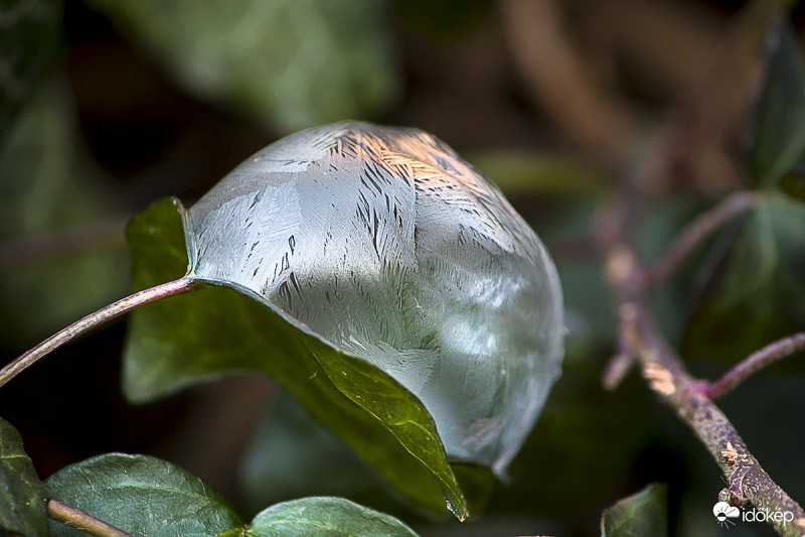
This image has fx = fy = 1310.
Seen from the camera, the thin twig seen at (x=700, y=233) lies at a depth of 6.8 in.
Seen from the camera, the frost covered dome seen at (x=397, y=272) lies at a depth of 4.8 in.
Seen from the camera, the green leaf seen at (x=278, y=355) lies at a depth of 5.2 in.
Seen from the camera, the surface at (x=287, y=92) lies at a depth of 8.6 in.
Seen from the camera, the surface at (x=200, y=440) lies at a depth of 9.1 in.
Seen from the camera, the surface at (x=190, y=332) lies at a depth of 5.5 in.
